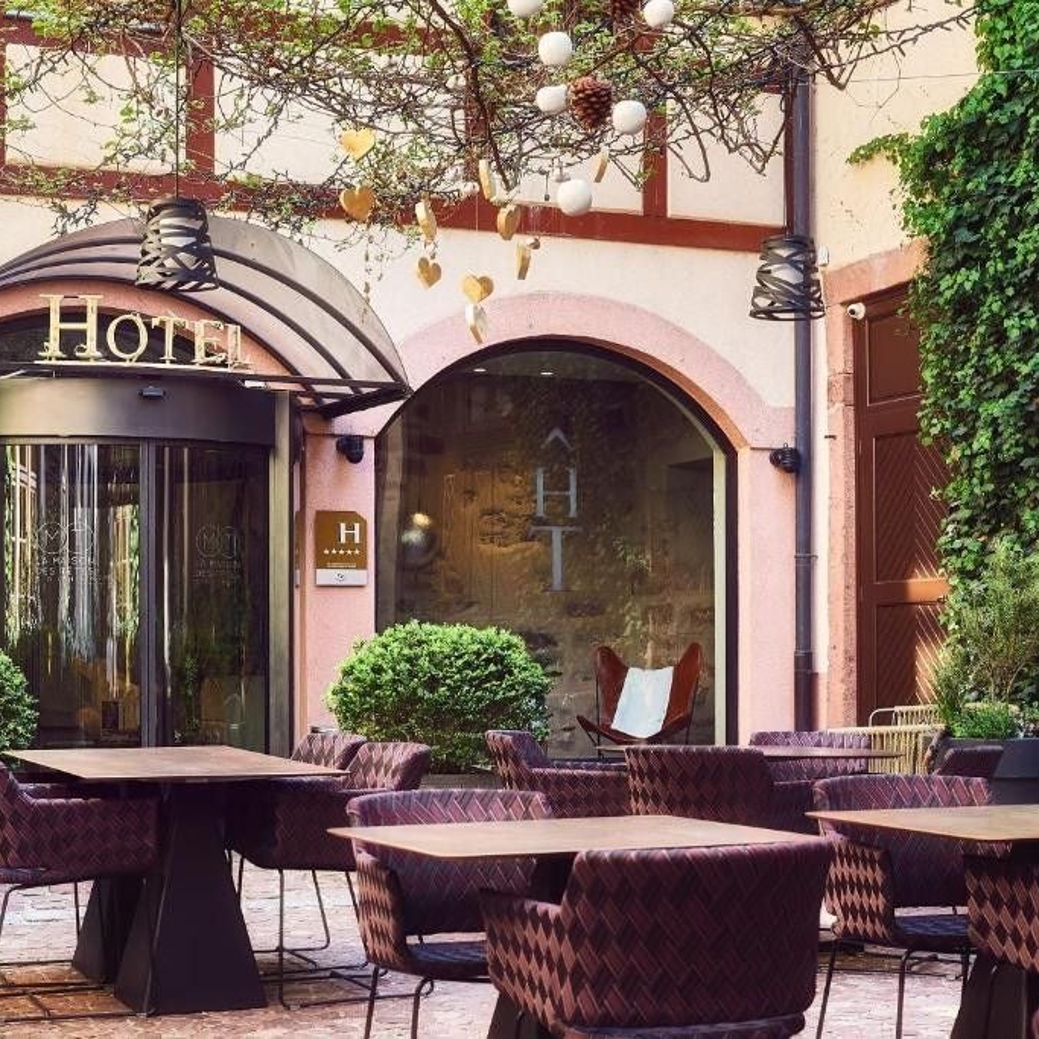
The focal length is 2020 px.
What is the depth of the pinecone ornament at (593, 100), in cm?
374.8
